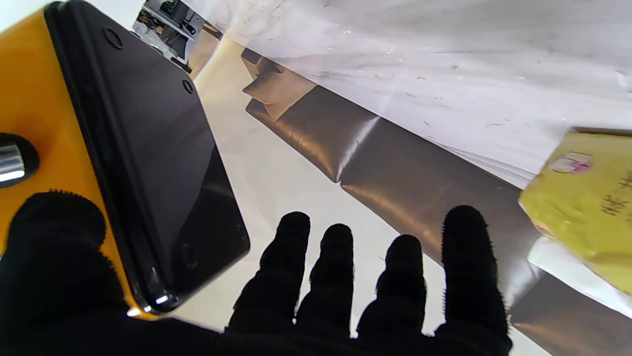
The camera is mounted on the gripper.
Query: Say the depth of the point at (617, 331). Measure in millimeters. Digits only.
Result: 371
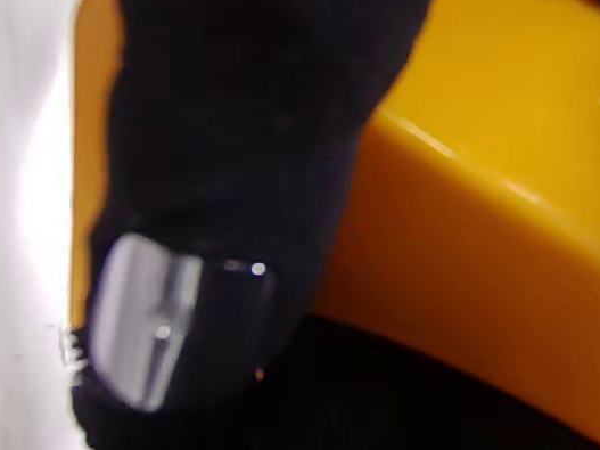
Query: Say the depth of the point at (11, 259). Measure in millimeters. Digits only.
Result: 229
